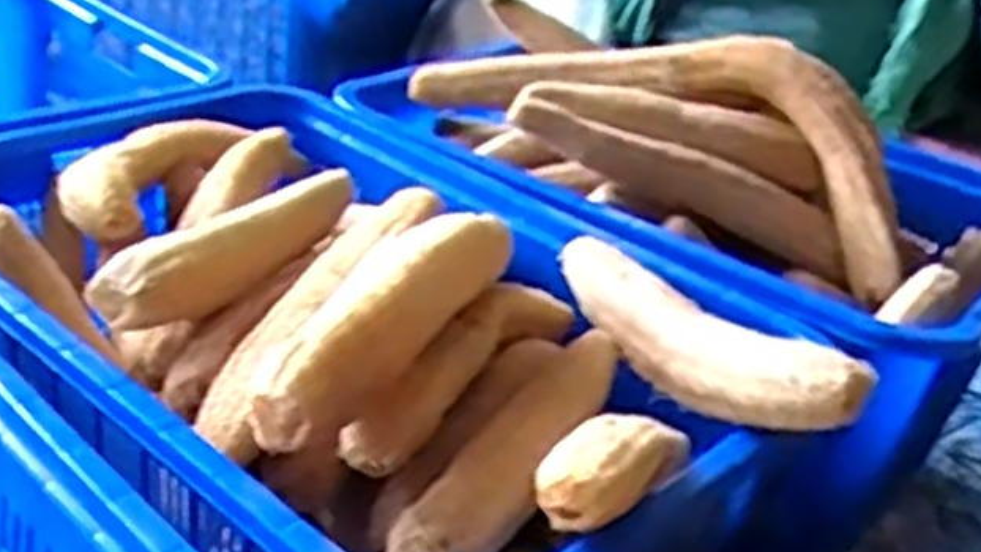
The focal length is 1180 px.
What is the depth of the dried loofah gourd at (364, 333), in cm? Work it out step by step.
Edge pixels: (255, 440), (487, 213)
True size ≈ 24.9 cm
Size in pixels = √((487 − 255)² + (440 − 213)²) = 325 px
Depth = focal length × true size ÷ size in pixels = 1180 × 24.9 ÷ 325 = 90.4 cm
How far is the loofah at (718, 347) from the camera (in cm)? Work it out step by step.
Edge pixels: (561, 272), (861, 411)
True size ≈ 27.9 cm
Size in pixels = √((861 − 561)² + (411 − 272)²) = 331 px
Depth = focal length × true size ÷ size in pixels = 1180 × 27.9 ÷ 331 = 99.5 cm
